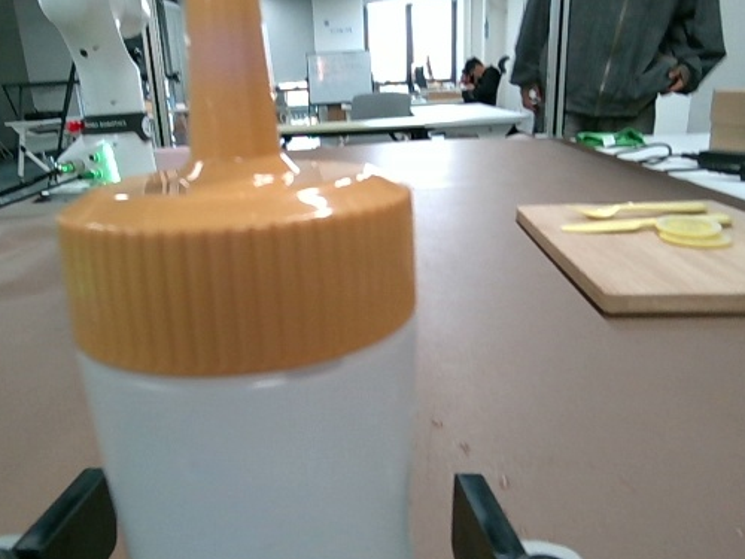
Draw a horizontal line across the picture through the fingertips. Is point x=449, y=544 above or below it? below
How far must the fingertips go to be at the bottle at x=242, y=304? 110 mm
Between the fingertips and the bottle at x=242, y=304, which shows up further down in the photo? the fingertips
